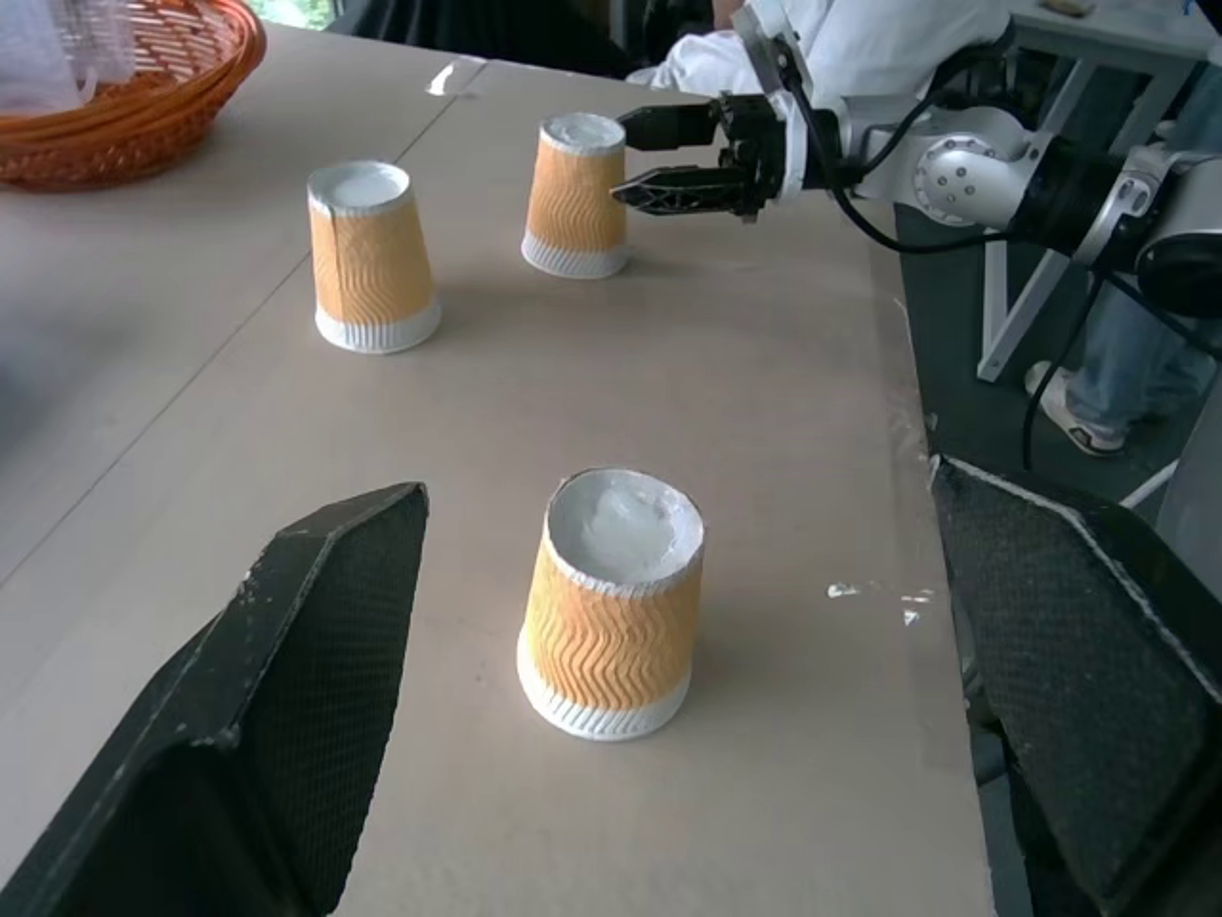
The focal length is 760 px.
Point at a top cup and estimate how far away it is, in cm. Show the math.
Pixel: (575, 218)
Endpoints: (573, 113), (573, 277)
Apparent size = 277 - 113 = 164 px
Real size ≈ 9.4 cm
Depth = focal length × real size / apparent size = 760 × 9.4 / 164 = 43.6 cm
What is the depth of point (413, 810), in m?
0.255
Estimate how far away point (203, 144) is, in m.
0.556
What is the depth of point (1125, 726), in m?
0.064
